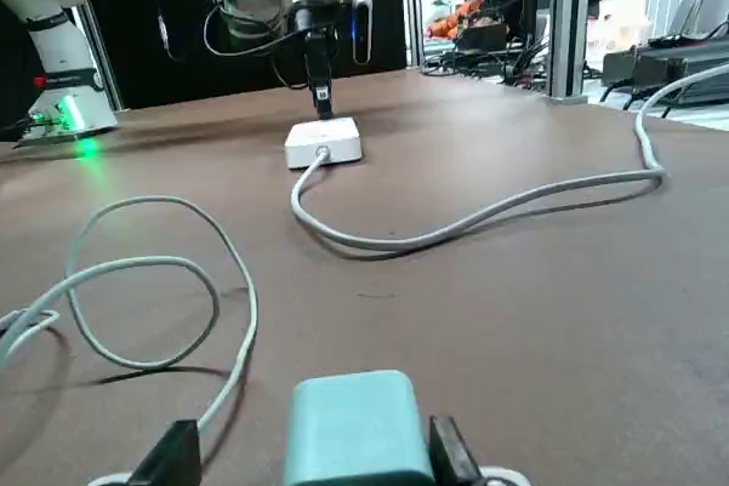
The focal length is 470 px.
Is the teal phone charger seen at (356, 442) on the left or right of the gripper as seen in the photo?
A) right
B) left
A
